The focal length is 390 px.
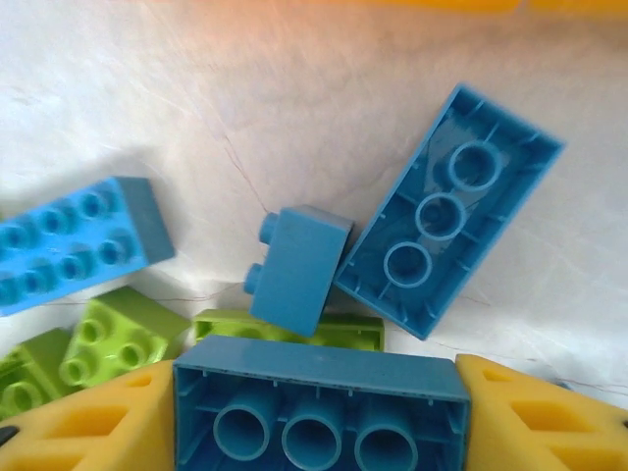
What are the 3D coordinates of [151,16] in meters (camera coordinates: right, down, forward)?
(-0.056, -0.078, 0.134)

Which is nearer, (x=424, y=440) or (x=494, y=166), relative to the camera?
(x=424, y=440)

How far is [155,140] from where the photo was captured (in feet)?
0.46

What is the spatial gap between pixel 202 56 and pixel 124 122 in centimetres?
3.8

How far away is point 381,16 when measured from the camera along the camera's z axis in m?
0.12

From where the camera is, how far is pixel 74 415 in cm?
7.0

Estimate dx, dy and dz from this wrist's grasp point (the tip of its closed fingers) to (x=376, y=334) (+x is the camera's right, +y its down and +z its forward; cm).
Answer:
(2.1, -0.3, 3.5)

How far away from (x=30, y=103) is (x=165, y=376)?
0.13 m

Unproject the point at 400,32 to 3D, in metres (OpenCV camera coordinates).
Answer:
(0.029, -0.065, 0.122)

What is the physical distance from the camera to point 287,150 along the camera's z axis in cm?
13.2

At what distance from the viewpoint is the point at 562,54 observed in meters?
0.12

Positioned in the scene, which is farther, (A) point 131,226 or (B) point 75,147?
(B) point 75,147

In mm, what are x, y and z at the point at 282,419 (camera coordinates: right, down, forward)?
(-6, 39, 83)

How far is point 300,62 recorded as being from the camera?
0.420 feet

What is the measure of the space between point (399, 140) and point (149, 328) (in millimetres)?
105

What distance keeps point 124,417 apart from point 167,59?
0.388 feet

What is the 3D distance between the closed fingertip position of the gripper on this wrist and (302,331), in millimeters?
16

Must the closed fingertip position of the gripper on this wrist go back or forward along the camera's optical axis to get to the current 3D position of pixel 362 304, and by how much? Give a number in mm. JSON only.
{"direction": "forward", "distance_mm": 41}

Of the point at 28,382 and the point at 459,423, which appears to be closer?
the point at 459,423

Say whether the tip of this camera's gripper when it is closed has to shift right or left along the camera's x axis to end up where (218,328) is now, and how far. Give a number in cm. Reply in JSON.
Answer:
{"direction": "left", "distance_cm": 3.3}

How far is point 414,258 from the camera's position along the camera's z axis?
11.7cm

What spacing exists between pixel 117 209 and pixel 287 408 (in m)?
0.09

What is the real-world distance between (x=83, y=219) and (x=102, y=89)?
0.05 m

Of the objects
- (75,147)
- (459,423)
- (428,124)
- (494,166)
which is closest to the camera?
(459,423)

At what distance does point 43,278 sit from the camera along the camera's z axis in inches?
5.12

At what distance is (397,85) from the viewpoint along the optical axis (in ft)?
0.41

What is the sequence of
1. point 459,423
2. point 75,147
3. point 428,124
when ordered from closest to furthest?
point 459,423
point 428,124
point 75,147
